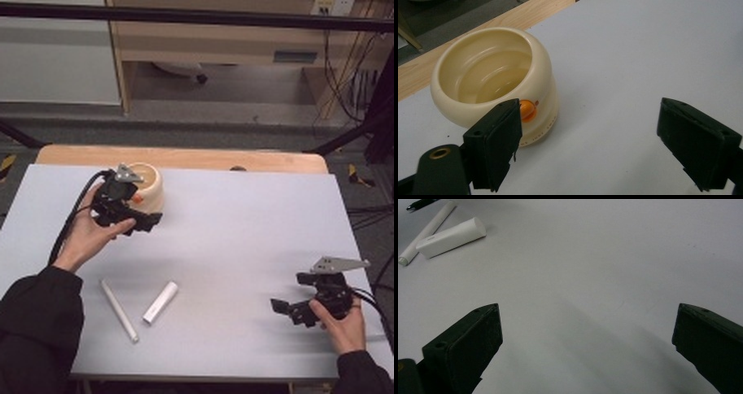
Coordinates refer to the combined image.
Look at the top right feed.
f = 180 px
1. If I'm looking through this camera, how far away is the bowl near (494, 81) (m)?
Somewhere near 0.196 m.
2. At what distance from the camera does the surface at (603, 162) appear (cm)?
Somewhere near 20.0 cm.
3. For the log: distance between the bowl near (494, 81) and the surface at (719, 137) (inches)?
They're about 7.7 in apart.
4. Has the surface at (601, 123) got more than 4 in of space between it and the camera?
yes
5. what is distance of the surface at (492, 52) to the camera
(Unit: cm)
Estimated at 18.1 cm.
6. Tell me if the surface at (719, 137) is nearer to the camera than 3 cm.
no
